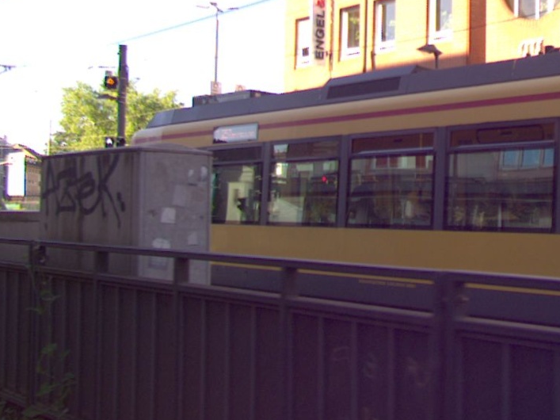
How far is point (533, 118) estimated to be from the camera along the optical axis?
8482 millimetres

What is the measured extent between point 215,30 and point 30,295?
1523 inches

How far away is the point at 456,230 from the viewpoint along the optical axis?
922 centimetres

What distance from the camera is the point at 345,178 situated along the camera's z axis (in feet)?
36.1

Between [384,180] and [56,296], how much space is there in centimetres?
630

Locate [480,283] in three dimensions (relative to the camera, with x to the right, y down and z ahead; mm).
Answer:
(2331, 833, 8956)

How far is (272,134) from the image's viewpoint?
12.3m

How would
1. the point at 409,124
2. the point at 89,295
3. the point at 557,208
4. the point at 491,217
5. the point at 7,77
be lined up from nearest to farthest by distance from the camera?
1. the point at 557,208
2. the point at 491,217
3. the point at 409,124
4. the point at 89,295
5. the point at 7,77

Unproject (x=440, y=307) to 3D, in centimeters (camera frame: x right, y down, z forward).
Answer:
(195, 116, 947)

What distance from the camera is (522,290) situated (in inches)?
335

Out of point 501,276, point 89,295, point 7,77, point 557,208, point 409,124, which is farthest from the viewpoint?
point 7,77

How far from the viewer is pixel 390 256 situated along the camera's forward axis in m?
10.0

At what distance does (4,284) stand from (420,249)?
36.1 feet

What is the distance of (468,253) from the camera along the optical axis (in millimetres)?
9128

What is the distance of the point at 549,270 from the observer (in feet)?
27.0

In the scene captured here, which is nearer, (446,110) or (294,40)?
(446,110)

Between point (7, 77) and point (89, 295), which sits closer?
point (89, 295)

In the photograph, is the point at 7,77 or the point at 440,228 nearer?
the point at 440,228

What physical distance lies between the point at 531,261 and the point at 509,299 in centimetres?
53

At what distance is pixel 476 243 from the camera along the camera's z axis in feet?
29.6

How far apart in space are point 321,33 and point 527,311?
2536cm

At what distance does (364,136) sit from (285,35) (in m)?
25.4

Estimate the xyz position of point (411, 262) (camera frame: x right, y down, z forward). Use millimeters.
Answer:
(1669, 649, 9853)
